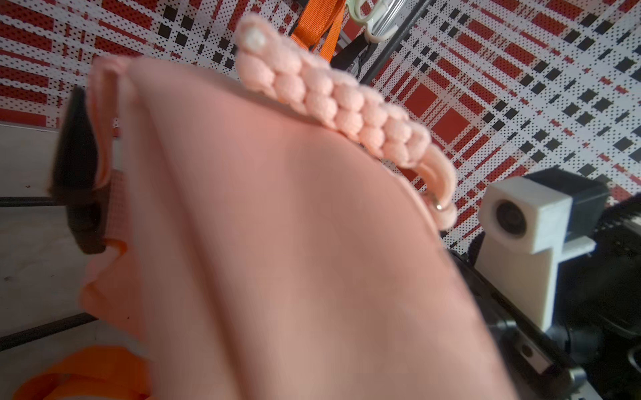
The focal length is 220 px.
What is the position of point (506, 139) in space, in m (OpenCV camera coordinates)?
(0.458, -0.137, 0.563)

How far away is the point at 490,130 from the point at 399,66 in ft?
1.05

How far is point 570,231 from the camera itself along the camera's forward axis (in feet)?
0.37

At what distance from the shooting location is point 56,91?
0.41 m

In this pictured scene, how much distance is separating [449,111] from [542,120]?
20.0 centimetres

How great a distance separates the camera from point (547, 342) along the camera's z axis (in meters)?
0.13

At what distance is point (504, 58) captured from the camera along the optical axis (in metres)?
0.56

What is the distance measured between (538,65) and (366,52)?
483mm

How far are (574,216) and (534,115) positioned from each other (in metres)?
0.60

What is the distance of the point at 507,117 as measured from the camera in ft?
1.84

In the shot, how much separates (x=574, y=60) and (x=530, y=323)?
2.171 ft

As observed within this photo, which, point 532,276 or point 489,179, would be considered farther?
point 489,179

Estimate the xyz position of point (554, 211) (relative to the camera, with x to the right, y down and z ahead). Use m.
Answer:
(0.110, 0.006, 0.107)

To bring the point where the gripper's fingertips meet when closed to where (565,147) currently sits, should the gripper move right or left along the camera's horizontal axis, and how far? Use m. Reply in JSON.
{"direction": "right", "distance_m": 0.544}

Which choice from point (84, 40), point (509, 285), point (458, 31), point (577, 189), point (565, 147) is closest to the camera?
point (577, 189)

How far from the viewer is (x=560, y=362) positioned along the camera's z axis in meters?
0.12

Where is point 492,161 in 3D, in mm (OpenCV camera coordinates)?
(435, -87, 580)

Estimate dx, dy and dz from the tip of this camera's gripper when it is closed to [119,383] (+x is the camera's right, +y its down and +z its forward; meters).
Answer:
(-0.225, 0.141, 0.152)

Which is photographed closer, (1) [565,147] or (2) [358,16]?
(2) [358,16]

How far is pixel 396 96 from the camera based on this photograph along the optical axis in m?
0.71

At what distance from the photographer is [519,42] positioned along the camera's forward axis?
54.3cm

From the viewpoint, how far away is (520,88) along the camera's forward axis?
0.55 meters

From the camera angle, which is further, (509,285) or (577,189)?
(509,285)

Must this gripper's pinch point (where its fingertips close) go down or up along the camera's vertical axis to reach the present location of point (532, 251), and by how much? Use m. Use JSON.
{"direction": "up", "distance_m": 0.024}

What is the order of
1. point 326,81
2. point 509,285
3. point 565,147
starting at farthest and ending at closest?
1. point 565,147
2. point 509,285
3. point 326,81

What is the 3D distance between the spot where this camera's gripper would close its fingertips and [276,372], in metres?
0.04
